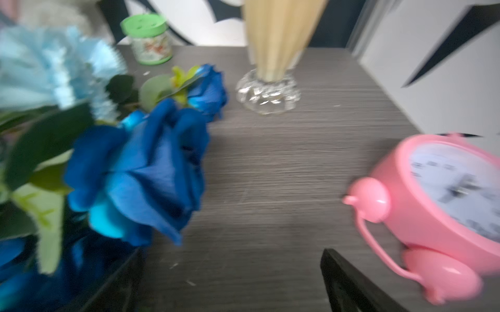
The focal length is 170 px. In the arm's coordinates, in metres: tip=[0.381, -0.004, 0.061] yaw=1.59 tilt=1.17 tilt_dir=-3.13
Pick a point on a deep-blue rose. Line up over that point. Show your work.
Deep-blue rose: pixel (151, 167)
Going straight down, the gripper lands at: (241, 273)
Error right in the image ≈ -0.042 m
Error up in the image ≈ 0.025 m
Image right, in the arm's axes = (cos(yaw), sin(yaw)) = (cos(1.59), sin(1.59)) = (-0.019, 1.000)
Image up, in the arm's axes = (-sin(yaw), cos(yaw)) = (-1.000, -0.019)
Move = error right * image right + error up * image up = -0.042 * (-0.019, 1.000) + 0.025 * (-1.000, -0.019) = (-0.024, -0.042) m
New position = tip + move = (0.381, -0.004) + (-0.024, -0.042) = (0.357, -0.046) m
Distance to move = sqrt((-0.024)^2 + (-0.042)^2) = 0.048 m
Already lined up (within 0.02 m)? 0.048 >= 0.02, so no
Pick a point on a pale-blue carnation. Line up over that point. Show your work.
Pale-blue carnation: pixel (54, 67)
Going straight down, the gripper lands at: (241, 273)
Error right in the image ≈ -0.110 m
Error up in the image ≈ 0.079 m
Image right, in the arm's axes = (cos(yaw), sin(yaw)) = (cos(1.59), sin(1.59)) = (-0.019, 1.000)
Image up, in the arm's axes = (-sin(yaw), cos(yaw)) = (-1.000, -0.019)
Move = error right * image right + error up * image up = -0.110 * (-0.019, 1.000) + 0.079 * (-1.000, -0.019) = (-0.077, -0.112) m
New position = tip + move = (0.381, -0.004) + (-0.077, -0.112) = (0.304, -0.116) m
Distance to move = sqrt((-0.077)^2 + (-0.112)^2) = 0.136 m
Already lined up (within 0.02 m)? 0.136 >= 0.02, so no
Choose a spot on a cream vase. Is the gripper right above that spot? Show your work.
Cream vase: pixel (276, 40)
Going straight down, the gripper lands at: (241, 273)
Error right in the image ≈ 0.035 m
Error up in the image ≈ 0.177 m
Image right, in the arm's axes = (cos(yaw), sin(yaw)) = (cos(1.59), sin(1.59)) = (-0.019, 1.000)
Image up, in the arm's axes = (-sin(yaw), cos(yaw)) = (-1.000, -0.019)
Move = error right * image right + error up * image up = 0.035 * (-0.019, 1.000) + 0.177 * (-1.000, -0.019) = (-0.178, 0.032) m
New position = tip + move = (0.381, -0.004) + (-0.178, 0.032) = (0.203, 0.028) m
Distance to move = sqrt((-0.178)^2 + 0.032^2) = 0.181 m
Lined up (within 0.02 m)? 0.181 >= 0.02, so no
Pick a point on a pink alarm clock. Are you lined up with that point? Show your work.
Pink alarm clock: pixel (445, 202)
Going straight down, the gripper lands at: (241, 273)
Error right in the image ≈ 0.164 m
Error up in the image ≈ 0.043 m
Image right, in the arm's axes = (cos(yaw), sin(yaw)) = (cos(1.59), sin(1.59)) = (-0.019, 1.000)
Image up, in the arm's axes = (-sin(yaw), cos(yaw)) = (-1.000, -0.019)
Move = error right * image right + error up * image up = 0.164 * (-0.019, 1.000) + 0.043 * (-1.000, -0.019) = (-0.046, 0.163) m
New position = tip + move = (0.381, -0.004) + (-0.046, 0.163) = (0.335, 0.159) m
Distance to move = sqrt((-0.046)^2 + 0.163^2) = 0.169 m
Lined up (within 0.02 m)? 0.169 >= 0.02, so no
